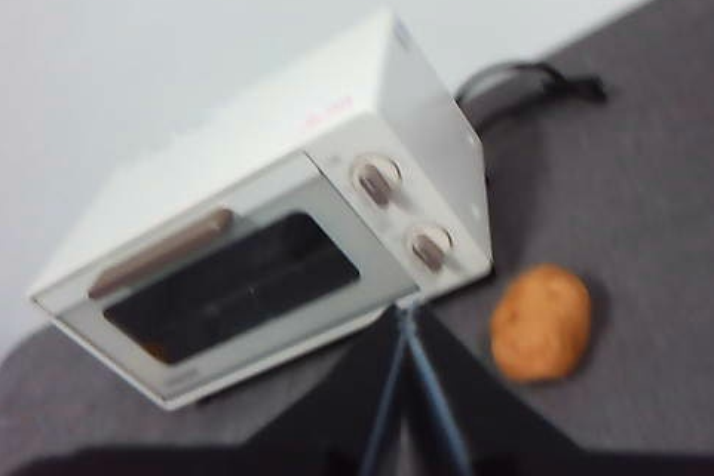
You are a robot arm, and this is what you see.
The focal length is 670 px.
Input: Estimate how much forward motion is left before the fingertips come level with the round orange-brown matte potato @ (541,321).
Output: 0.259 meters
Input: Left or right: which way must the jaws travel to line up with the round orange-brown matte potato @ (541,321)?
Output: right
